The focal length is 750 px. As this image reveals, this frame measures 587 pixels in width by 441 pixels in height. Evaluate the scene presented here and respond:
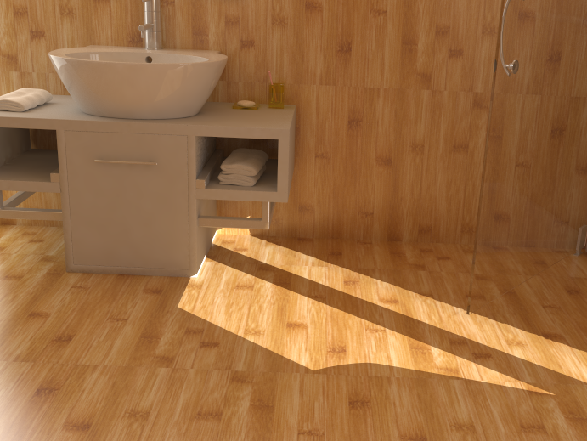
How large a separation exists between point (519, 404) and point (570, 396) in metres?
0.16

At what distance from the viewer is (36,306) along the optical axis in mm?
2535

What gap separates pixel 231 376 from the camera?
2126mm

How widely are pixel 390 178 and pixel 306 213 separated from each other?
390mm

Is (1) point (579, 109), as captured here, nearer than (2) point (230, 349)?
No

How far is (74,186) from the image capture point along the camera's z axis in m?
2.72

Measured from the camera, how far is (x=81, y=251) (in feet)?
9.16

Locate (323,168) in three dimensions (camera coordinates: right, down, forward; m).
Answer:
(0.13, -0.22, 3.16)

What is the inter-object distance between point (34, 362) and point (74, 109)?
3.43 feet

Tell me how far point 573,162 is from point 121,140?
1698 millimetres

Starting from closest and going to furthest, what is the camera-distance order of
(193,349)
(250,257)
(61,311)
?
1. (193,349)
2. (61,311)
3. (250,257)

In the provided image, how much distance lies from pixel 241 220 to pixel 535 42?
1.18m

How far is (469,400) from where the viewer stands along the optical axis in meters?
2.03

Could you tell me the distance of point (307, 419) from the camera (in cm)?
193

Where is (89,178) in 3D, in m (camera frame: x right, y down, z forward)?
(-0.72, -0.15, 2.70)

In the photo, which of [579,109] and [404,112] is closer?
[579,109]

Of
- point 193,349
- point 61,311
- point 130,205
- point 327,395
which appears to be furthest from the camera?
point 130,205

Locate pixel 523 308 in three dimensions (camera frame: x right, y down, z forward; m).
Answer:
(0.81, 0.31, 2.61)

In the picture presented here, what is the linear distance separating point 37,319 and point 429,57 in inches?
69.3

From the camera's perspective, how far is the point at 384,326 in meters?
2.45

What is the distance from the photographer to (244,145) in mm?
3148

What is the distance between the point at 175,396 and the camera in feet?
6.64

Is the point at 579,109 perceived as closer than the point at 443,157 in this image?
Yes
